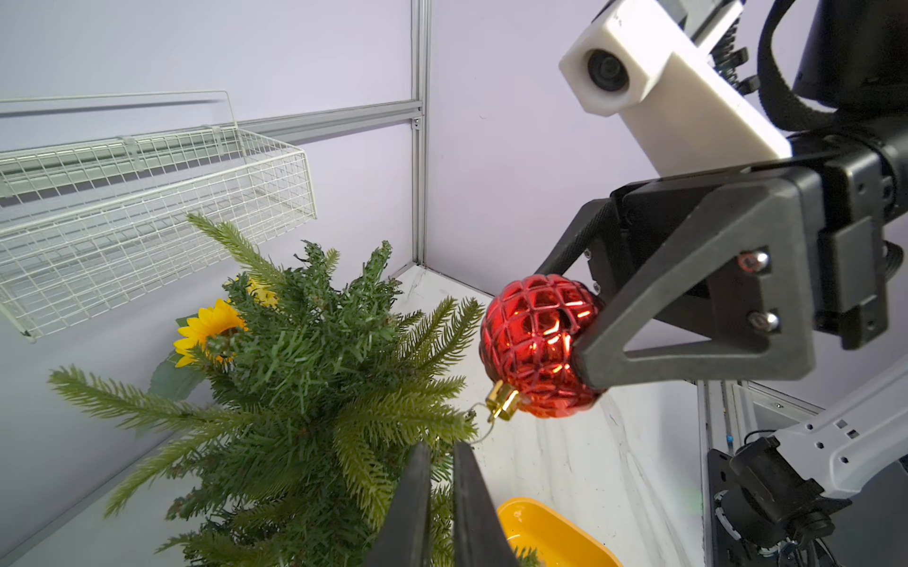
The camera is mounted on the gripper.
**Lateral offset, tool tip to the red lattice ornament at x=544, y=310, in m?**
Right 0.038m.

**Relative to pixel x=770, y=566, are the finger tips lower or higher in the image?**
Higher.

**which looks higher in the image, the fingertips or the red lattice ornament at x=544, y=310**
The red lattice ornament at x=544, y=310.

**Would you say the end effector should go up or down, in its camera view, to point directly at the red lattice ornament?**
Up.

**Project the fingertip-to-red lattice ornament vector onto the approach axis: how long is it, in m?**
0.044m.

